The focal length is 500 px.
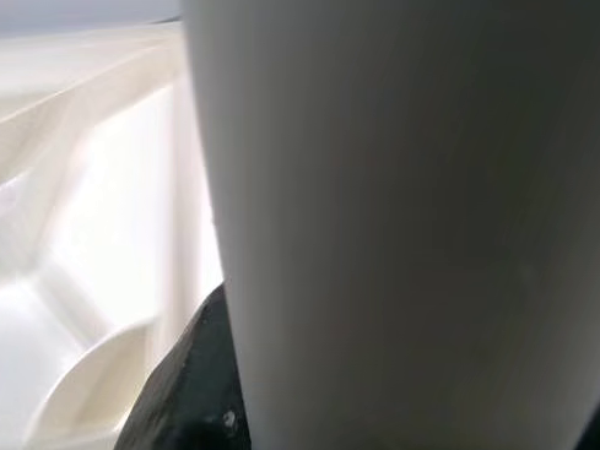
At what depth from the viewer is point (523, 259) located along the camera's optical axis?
0.175 feet

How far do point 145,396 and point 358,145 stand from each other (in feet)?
0.135

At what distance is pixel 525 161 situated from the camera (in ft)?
0.158

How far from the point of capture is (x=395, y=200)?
0.167 feet

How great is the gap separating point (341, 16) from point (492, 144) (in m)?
0.019

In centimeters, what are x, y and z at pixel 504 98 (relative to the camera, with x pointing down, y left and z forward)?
(-1.2, -1.9, 4.6)

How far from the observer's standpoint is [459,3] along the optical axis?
4.3 centimetres

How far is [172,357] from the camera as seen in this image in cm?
6.6

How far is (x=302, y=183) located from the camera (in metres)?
0.054

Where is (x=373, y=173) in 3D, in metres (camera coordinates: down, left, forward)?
(-0.005, -0.008, 0.050)

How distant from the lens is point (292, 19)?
0.048 m

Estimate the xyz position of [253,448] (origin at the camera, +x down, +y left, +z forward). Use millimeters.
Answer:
(30, 6, 68)

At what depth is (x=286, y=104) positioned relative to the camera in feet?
0.171

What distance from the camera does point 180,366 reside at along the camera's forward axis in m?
0.064

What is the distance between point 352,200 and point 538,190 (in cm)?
1.9

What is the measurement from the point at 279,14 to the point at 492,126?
24mm

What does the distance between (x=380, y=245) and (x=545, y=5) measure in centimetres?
2.8
